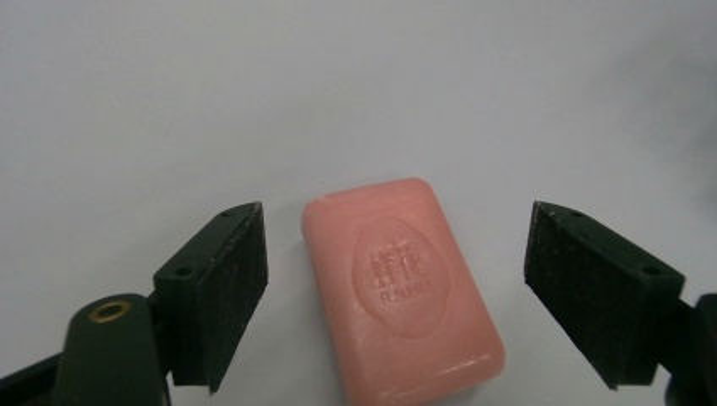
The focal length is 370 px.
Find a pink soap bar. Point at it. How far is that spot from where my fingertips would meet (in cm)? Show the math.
Where the fingertips would meet: pixel (389, 227), depth ~ 11.4 cm
Pink soap bar: pixel (415, 334), depth ~ 11.5 cm
Ahead = object depth - fingertip depth = 11.5 - 11.4 = 0.1 cm
Right of the fingertips ~ 0.8 cm
Down from the fingertips ~ 3.4 cm
Total distance = sqrt(ahead**2 + right**2 + down**2) = sqrt(0.1**2 + 0.8**2 + 3.4**2) = 3.5 cm
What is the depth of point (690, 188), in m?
0.19
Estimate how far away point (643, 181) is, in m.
0.19
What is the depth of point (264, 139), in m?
0.18
